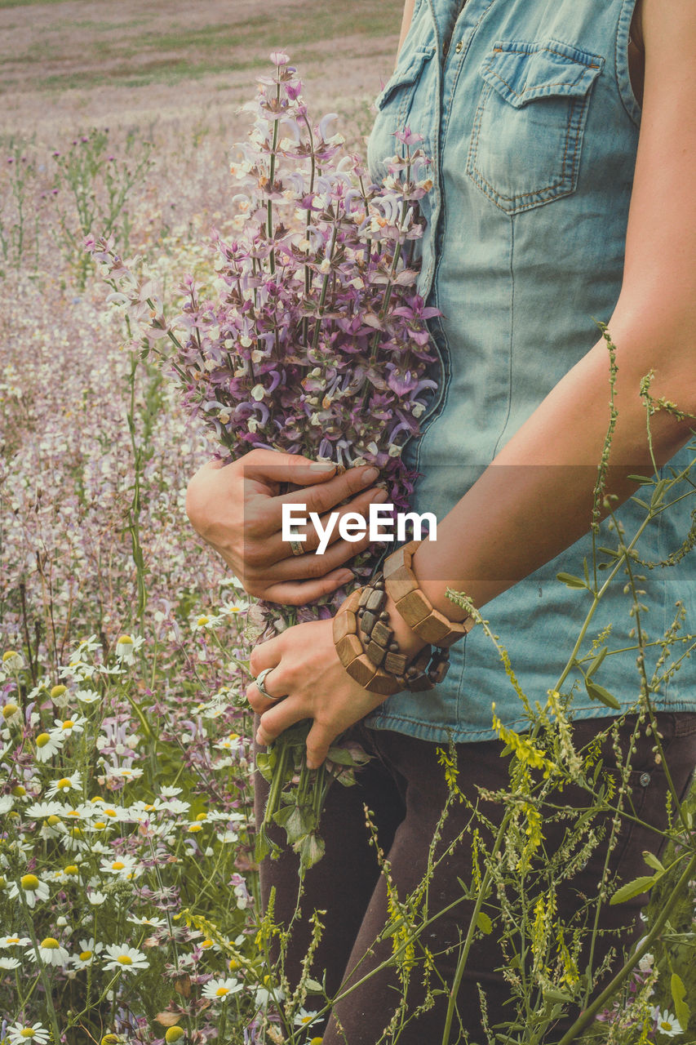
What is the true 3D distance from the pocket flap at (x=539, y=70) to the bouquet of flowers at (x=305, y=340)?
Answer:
They're about 26.3 cm apart.
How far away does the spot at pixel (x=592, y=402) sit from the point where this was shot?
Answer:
Estimated at 89.5 cm.
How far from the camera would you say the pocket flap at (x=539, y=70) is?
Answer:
Its depth is about 94.8 cm.
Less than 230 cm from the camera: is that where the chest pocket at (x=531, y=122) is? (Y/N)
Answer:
Y
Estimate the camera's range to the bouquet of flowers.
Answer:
It's roughly 104.1 cm from the lens.
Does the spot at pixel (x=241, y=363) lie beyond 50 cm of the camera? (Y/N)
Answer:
Y
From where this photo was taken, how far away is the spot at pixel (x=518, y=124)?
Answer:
The depth is 95.9 cm.
